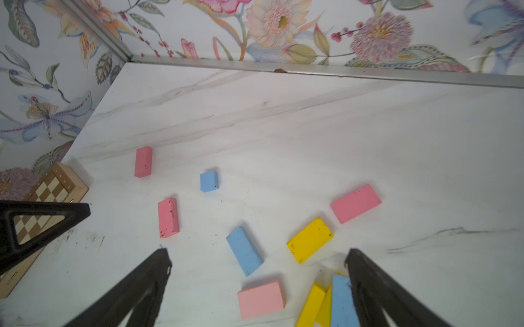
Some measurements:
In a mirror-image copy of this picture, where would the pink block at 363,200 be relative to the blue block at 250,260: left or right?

left

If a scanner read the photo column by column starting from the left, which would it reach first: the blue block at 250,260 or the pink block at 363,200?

the blue block

